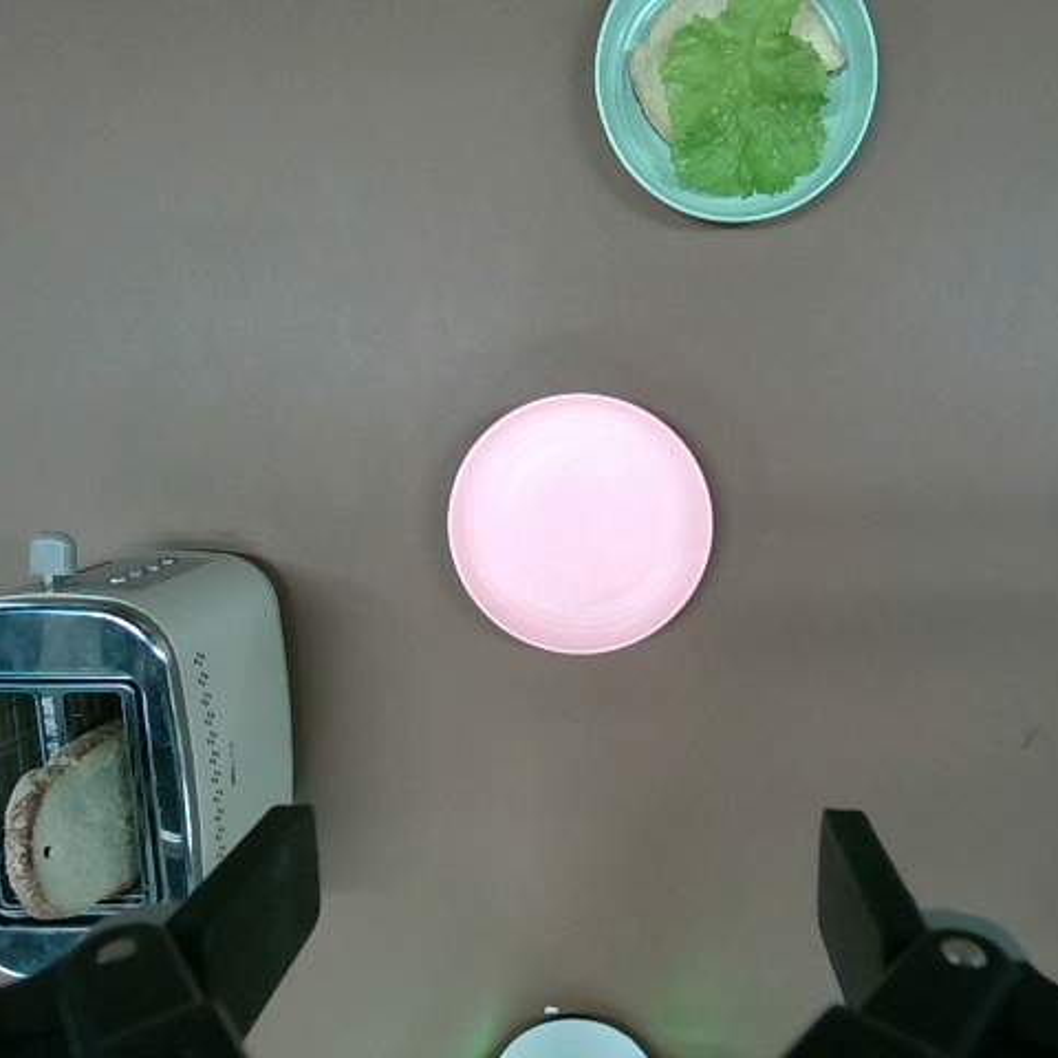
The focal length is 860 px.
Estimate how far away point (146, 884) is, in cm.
53.5
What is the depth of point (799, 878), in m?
0.72
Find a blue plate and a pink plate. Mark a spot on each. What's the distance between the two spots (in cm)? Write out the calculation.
Blue plate: pixel (642, 148), depth ≈ 60.9 cm
Pink plate: pixel (578, 505), depth ≈ 66.3 cm
Offset across the image ≈ 25.8 cm
Depth offset = 66.3 - 60.9 = 5.4 cm
Total distance = √(offset across the image² + depth offset²) = √(25.8² + 5.4²) = 26.4 cm
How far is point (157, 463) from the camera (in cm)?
65.9
